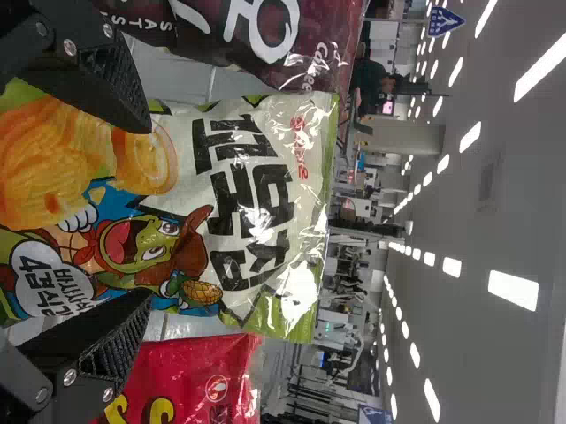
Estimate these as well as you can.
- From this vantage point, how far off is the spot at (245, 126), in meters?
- In camera coordinates, the spot at (245, 126) has a depth of 0.205 m.
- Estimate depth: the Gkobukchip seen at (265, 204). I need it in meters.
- The Gkobukchip seen at (265, 204) is at a depth of 0.200 m.
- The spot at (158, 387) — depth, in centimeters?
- Relative to the camera, the spot at (158, 387) sits at a depth of 20.6 cm.
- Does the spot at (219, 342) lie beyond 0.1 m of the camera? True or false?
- True.
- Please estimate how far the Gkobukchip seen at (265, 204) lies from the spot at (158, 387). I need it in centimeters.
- The Euclidean distance from the Gkobukchip seen at (265, 204) to the spot at (158, 387) measures 12.7 cm.
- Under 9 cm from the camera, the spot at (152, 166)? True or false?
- False.
